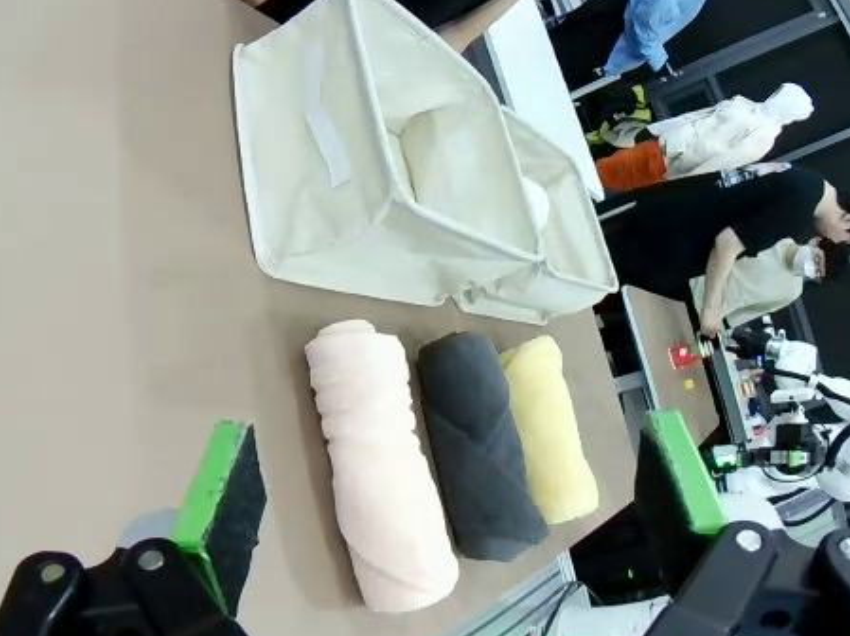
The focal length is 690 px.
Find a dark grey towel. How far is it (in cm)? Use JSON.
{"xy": [476, 440], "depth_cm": 58.3}
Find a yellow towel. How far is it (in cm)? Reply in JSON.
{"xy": [548, 424], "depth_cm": 73.5}
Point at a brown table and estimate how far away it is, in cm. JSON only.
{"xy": [4, 254], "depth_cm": 32.2}
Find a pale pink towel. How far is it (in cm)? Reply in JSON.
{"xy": [379, 460], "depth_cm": 45.8}
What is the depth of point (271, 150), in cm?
52.9
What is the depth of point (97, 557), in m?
0.30
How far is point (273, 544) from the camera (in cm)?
41.4
